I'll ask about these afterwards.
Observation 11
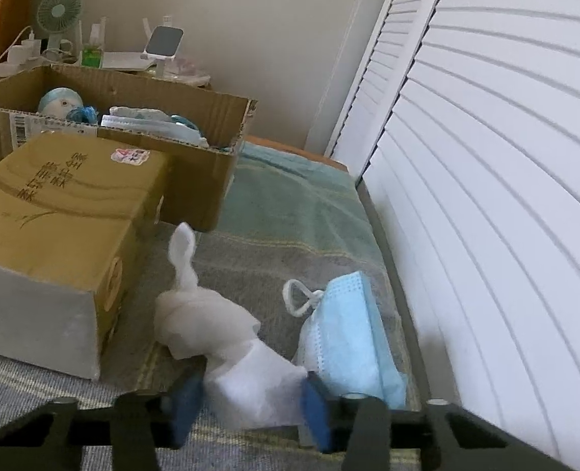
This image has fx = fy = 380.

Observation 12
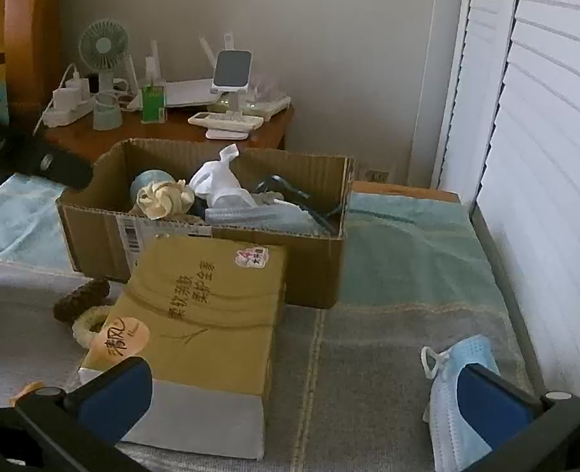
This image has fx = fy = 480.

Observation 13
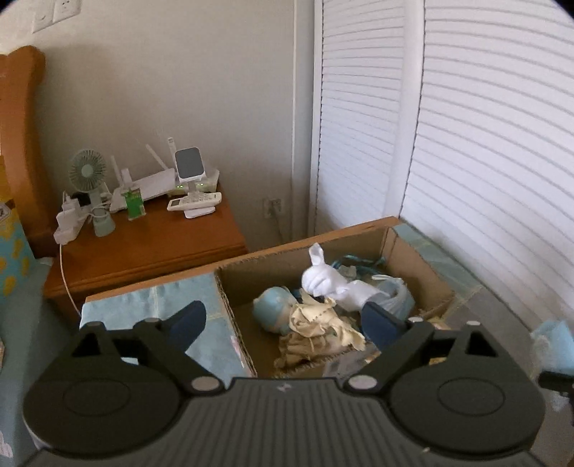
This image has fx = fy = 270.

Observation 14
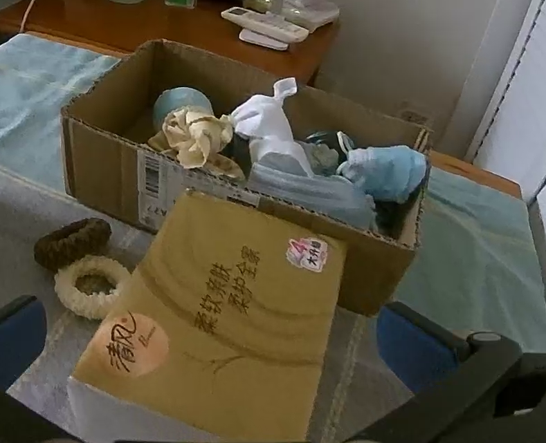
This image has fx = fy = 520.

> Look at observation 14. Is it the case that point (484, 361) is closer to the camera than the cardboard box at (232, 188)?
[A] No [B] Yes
B
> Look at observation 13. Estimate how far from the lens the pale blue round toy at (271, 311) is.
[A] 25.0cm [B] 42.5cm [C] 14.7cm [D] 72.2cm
A
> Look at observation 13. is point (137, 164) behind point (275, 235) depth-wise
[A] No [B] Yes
A
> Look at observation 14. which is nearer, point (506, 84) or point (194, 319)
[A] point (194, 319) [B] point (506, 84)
A
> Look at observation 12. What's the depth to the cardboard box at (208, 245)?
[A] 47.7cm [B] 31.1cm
B
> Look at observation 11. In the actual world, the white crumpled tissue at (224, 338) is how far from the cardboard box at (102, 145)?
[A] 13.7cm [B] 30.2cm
A
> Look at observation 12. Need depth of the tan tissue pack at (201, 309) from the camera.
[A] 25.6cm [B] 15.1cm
A
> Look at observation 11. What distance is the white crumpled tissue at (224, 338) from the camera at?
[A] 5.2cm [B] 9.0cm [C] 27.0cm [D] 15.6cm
D
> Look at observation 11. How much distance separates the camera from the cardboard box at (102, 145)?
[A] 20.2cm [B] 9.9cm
A
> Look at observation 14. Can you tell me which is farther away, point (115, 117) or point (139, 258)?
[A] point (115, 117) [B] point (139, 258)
A
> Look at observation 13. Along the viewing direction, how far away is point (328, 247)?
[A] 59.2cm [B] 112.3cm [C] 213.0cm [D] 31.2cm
D
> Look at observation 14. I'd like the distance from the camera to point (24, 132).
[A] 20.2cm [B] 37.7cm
B
